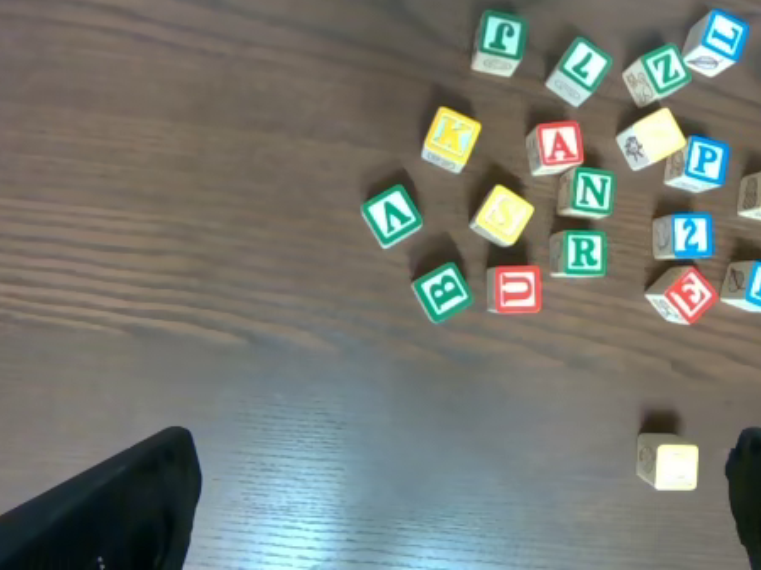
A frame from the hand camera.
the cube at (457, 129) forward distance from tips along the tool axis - 29 centimeters
